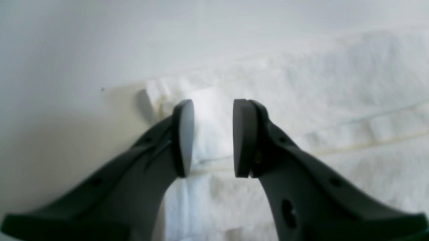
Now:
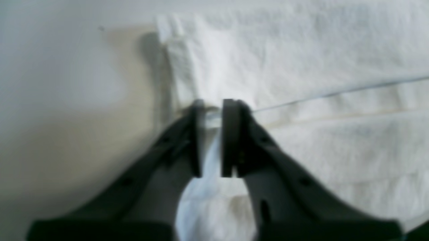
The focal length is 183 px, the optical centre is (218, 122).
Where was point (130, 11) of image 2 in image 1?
[125, 72]
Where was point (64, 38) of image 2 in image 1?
[72, 100]
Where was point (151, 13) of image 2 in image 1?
[143, 72]
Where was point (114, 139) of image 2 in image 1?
hidden
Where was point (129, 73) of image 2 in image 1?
[129, 127]
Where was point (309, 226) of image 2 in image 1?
on the gripper
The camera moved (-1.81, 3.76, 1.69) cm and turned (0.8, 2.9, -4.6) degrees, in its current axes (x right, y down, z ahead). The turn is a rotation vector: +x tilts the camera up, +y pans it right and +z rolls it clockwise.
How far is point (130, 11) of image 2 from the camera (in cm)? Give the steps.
Match in image 1: (125, 72)
Lens distortion: small
Corrected for the turn = (125, 72) rotated by (-0.8, -2.9, 4.6) degrees = (118, 66)
Parallax in y = 66 − 11 = 55 px
Pixels from centre = 66 − 122 = -56 px
Depth = (focal length × move down − pixels from centre × move ahead) ÷ parallax = (183 × 3.76 − (-56) × 1.69) ÷ 55 = (688.08 − (-94.64)) ÷ 55 = 782.72 ÷ 55 = 14.2 cm
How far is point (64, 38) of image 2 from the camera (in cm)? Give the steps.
Match in image 1: (72, 100)
Lens distortion: small
Corrected for the turn = (72, 100) rotated by (-0.8, -2.9, 4.6) degrees = (59, 89)
Parallax in y = 89 − 38 = 51 px
Pixels from centre = 89 − 122 = -33 px
Depth = (focal length × move down − pixels from centre × move ahead) ÷ parallax = (183 × 3.76 − (-33) × 1.69) ÷ 51 = (688.08 − (-55.77)) ÷ 51 = 743.85 ÷ 51 = 14.6 cm
